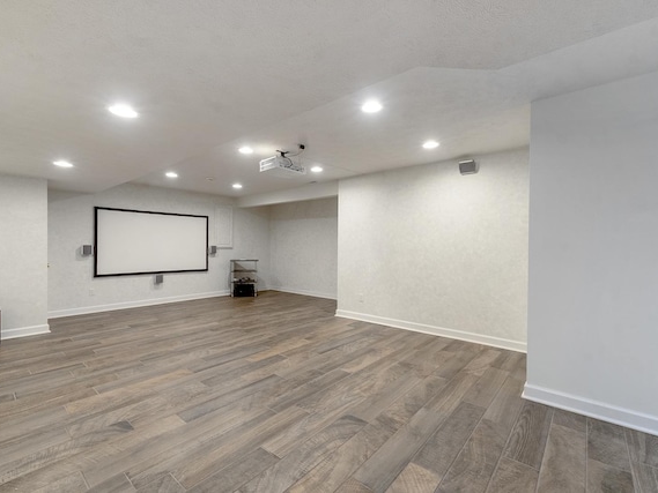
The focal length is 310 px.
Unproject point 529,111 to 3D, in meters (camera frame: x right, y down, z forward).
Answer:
(1.85, -1.26, 3.01)

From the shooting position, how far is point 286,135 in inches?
141

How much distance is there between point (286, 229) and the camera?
30.3ft

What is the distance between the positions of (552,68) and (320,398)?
3.10 m

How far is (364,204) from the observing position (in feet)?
18.7

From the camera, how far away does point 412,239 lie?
16.9 feet

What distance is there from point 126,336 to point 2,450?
8.92 ft

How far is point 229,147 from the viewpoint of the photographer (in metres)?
3.99

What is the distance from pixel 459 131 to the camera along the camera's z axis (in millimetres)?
3499

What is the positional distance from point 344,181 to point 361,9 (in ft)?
15.1

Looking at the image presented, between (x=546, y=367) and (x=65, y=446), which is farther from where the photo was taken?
(x=546, y=367)

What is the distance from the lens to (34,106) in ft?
7.36

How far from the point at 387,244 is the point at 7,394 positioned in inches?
194

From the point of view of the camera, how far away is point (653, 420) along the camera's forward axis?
2321 millimetres

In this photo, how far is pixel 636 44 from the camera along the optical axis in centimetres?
200

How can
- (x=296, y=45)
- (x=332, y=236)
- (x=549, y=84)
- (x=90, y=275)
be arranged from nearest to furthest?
(x=296, y=45), (x=549, y=84), (x=90, y=275), (x=332, y=236)

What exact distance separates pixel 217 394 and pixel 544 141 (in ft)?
11.7

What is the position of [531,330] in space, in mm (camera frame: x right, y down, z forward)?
(1743, 731, 2799)

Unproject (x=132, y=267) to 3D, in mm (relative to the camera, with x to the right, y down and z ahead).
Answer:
(-4315, 457, 6689)

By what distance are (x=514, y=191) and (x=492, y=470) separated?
11.3 ft

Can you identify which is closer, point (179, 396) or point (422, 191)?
point (179, 396)

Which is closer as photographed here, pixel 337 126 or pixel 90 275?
pixel 337 126

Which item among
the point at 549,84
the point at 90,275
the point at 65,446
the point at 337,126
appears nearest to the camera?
the point at 65,446
